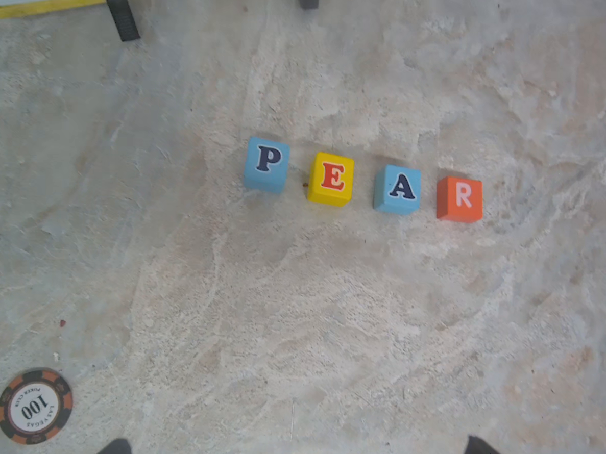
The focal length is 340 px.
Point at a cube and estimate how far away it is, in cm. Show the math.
Position in the image: (265, 172)
Edges: (246, 160), (288, 169)
Size in the image = sqrt((288 - 246)^2 + (169 - 160)^2) = 43 px
Physical size ≈ 2.9 cm
Distance = focal length * physical size / size in the image = 340 * 2.9 / 43 = 22.9 cm
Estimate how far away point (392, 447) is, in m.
0.24
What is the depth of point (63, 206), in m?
0.22
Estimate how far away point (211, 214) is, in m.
0.24
